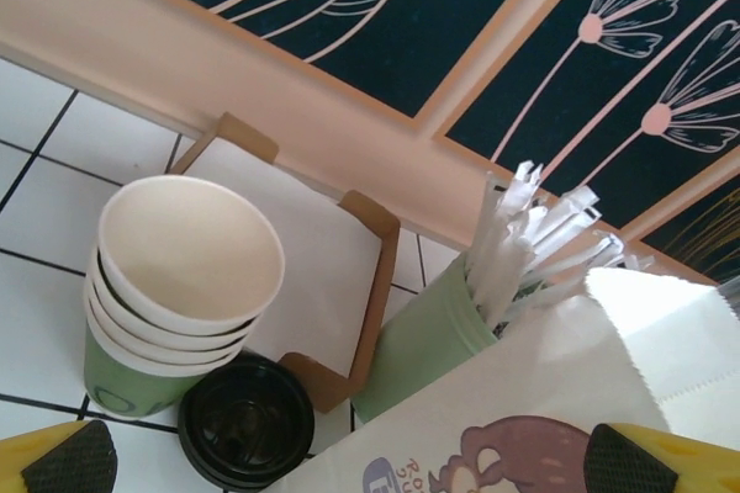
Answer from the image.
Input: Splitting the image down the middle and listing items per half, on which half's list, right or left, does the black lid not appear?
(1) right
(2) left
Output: (1)
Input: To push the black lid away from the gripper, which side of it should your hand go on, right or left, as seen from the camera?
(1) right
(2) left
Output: (1)
